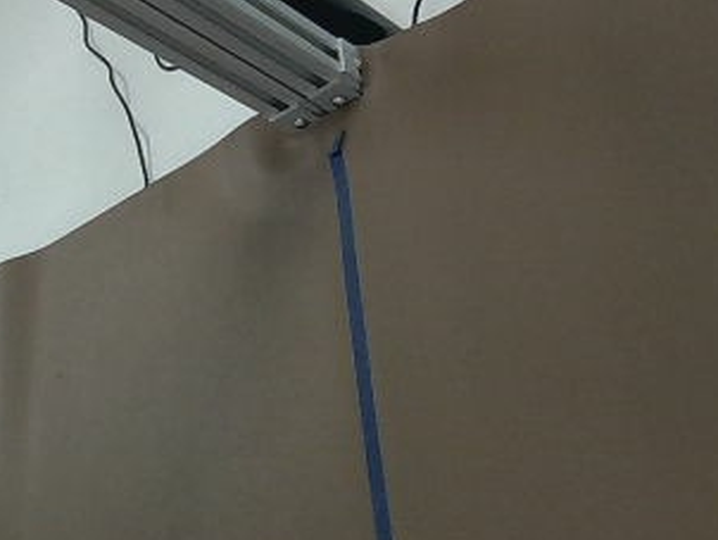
### What is the depth value of pixel [588, 526]?
a. 0.152 meters
b. 0.502 meters
c. 0.914 meters
d. 0.276 meters
b.

### Which is closer: pixel [191, 424], pixel [167, 148]?
a. pixel [191, 424]
b. pixel [167, 148]
a.

### Can you estimate how far pixel [607, 96] is from pixel [20, 427]?
a. 0.240 meters
b. 0.494 meters
c. 1.018 meters
b.

### Need depth of pixel [20, 427] from the camera.
a. 1.147 meters
b. 0.569 meters
c. 0.401 meters
d. 0.808 meters
d.

### Distance from camera: which is greater, pixel [607, 96] or pixel [322, 86]?
a. pixel [322, 86]
b. pixel [607, 96]
a.

